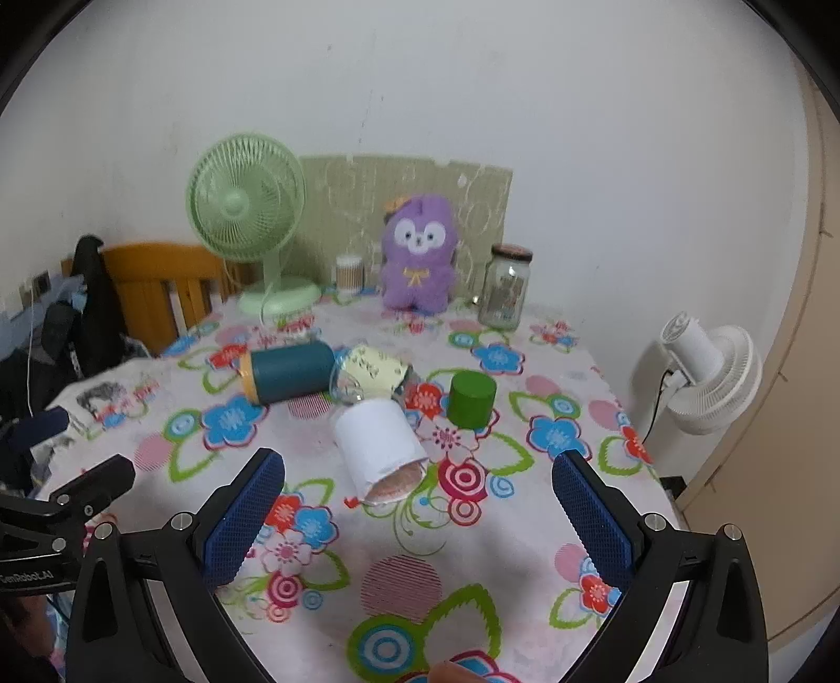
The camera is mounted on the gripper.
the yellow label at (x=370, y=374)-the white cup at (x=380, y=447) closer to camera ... the white cup
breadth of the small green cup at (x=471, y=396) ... 48 mm
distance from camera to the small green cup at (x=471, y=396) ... 320 mm
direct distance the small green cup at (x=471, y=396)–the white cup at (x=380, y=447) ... 121 mm
